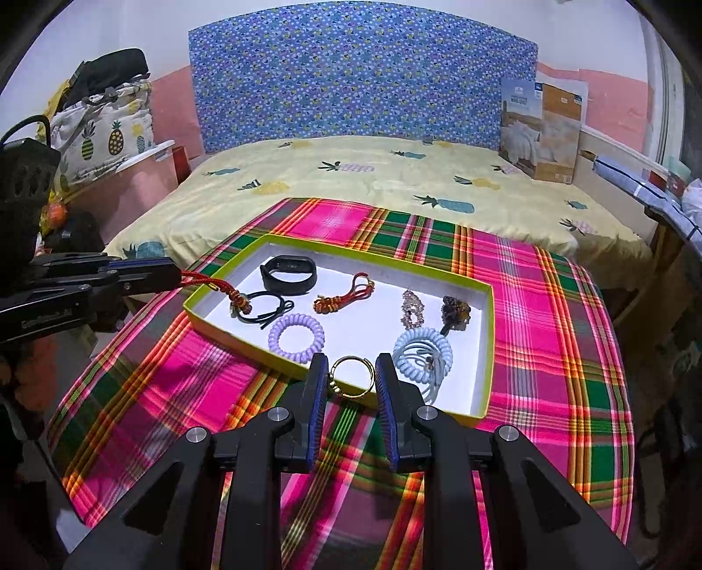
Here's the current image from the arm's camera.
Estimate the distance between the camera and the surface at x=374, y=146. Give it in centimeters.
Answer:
114.9 centimeters
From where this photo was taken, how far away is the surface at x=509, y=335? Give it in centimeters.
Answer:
24.2 centimeters
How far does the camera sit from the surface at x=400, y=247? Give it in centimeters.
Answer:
36.2 centimeters
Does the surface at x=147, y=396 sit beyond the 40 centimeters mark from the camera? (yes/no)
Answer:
no
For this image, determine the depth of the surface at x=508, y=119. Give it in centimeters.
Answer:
105.6 centimeters
